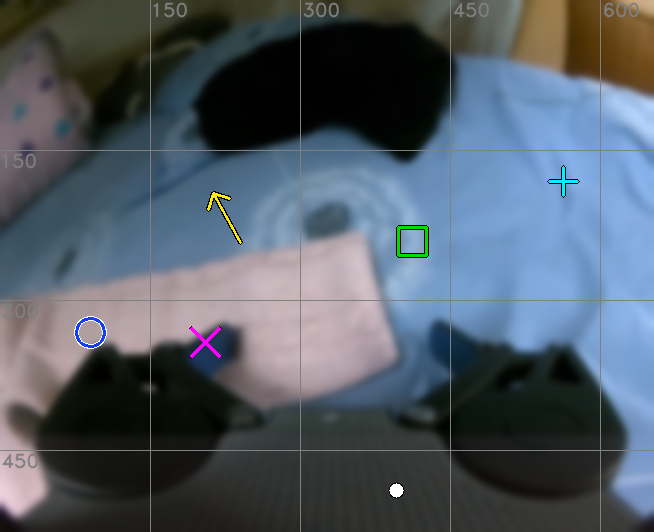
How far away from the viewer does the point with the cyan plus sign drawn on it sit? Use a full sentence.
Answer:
From the viewpoint of this photo, the point with the cyan plus sign drawn on it is 185 mm away.
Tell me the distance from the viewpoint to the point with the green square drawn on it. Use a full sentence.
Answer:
The estimated depth of the point with the green square drawn on it from the camera is 192 mm.
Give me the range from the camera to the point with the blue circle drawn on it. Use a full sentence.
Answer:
Measured from the camera, the point with the blue circle drawn on it is 166 mm away.
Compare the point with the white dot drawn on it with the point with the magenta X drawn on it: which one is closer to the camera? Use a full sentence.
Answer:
Of the point with the white dot drawn on it and the point with the magenta X drawn on it, nearest the camera position is the point with the white dot drawn on it.
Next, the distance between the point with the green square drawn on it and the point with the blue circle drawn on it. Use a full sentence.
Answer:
The straight-line distance between the point with the green square drawn on it and the point with the blue circle drawn on it is 241 mm.
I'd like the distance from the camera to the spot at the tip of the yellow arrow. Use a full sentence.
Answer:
From the viewpoint of this photo, the spot at the tip of the yellow arrow is 269 mm away.
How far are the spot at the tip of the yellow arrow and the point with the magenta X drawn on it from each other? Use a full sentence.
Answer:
distance from the spot at the tip of the yellow arrow to the point with the magenta X drawn on it is roughly 199 mm
